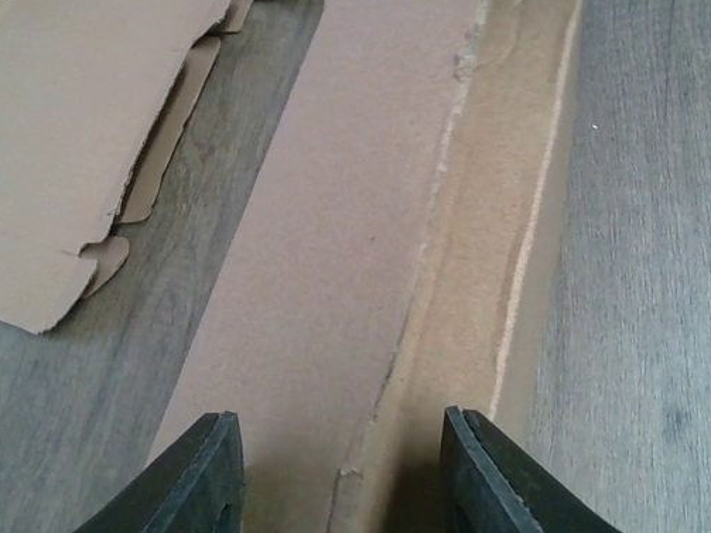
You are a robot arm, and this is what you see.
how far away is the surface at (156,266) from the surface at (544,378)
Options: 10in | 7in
10in

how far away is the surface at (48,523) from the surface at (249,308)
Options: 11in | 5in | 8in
11in

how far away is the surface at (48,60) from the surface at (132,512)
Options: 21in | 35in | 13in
21in

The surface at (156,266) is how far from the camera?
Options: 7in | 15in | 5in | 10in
15in

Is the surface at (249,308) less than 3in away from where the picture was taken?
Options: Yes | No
No

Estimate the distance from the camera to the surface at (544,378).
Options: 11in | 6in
11in

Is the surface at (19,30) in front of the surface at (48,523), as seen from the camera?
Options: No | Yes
No

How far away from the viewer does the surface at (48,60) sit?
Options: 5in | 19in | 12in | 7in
19in

